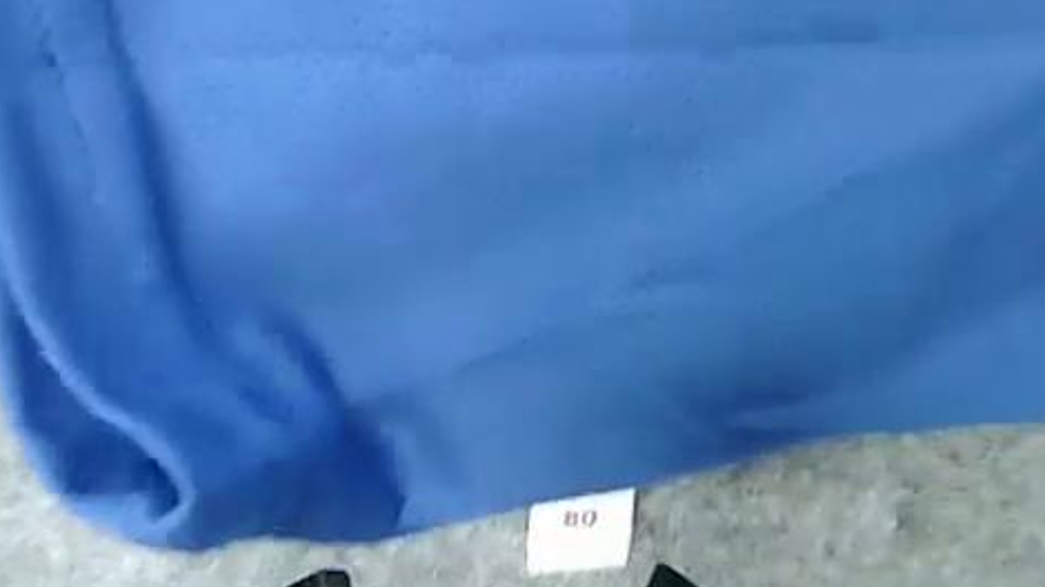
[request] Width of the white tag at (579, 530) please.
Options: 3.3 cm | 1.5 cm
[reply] 1.5 cm
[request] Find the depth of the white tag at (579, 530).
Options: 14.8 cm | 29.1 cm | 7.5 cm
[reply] 14.8 cm
